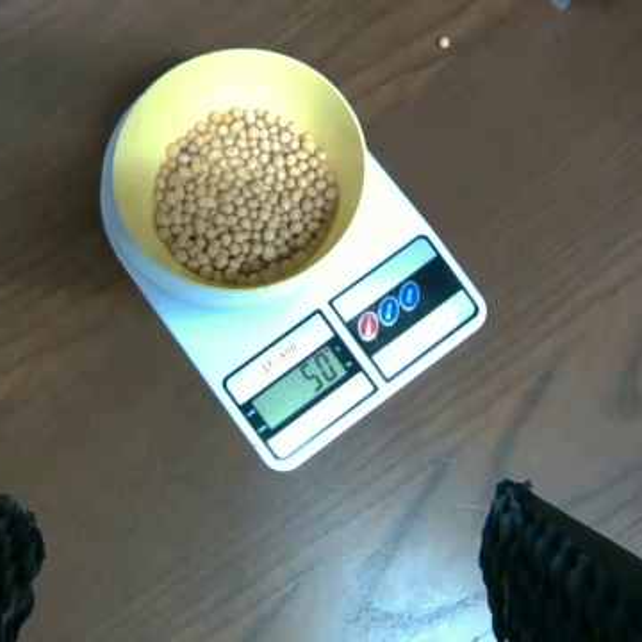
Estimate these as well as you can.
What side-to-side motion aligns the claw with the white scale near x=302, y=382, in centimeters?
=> 2 cm right
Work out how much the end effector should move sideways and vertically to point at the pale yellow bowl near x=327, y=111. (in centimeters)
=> 3 cm right and 4 cm up
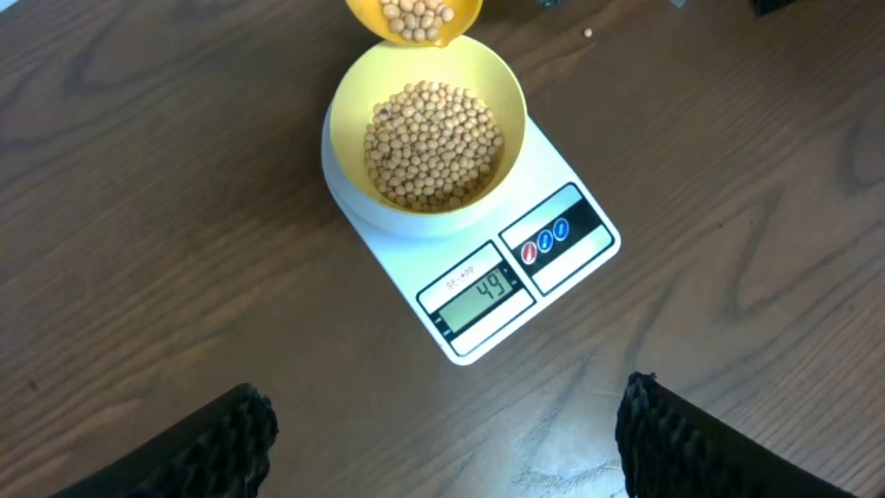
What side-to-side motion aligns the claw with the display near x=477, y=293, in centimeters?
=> 2 cm right
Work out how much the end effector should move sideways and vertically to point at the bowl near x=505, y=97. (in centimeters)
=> 4 cm right and 3 cm up
